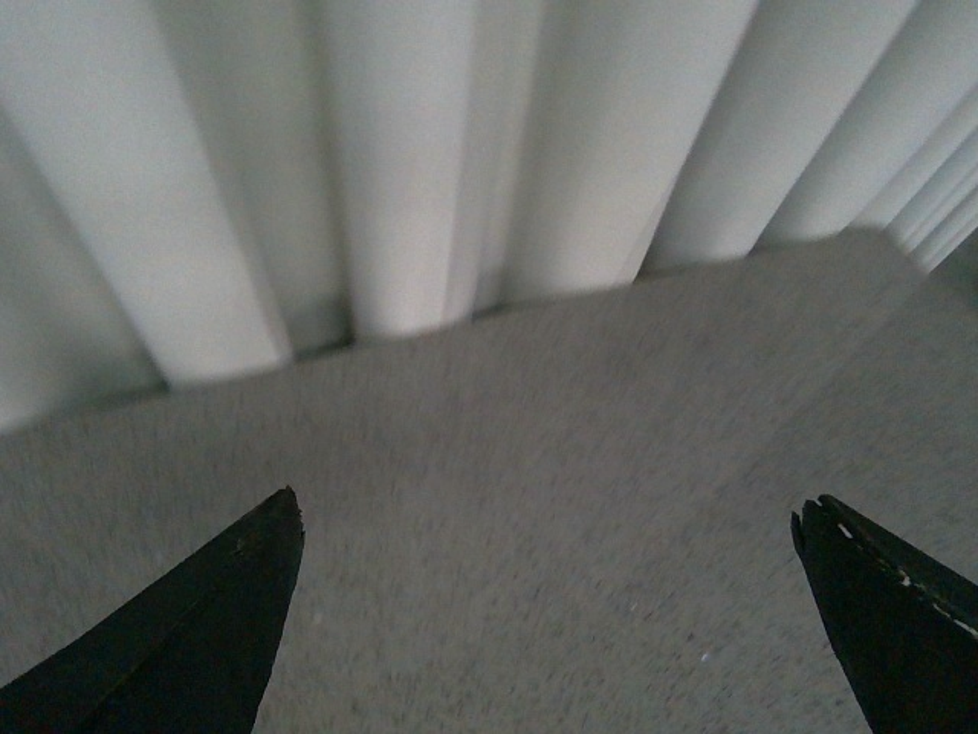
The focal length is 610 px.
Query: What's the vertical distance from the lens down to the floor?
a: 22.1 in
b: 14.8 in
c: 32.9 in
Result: b
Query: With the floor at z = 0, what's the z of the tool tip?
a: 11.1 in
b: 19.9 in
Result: a
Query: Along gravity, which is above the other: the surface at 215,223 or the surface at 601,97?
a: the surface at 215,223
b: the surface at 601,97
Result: b
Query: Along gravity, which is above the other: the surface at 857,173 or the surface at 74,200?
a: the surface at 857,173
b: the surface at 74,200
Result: b
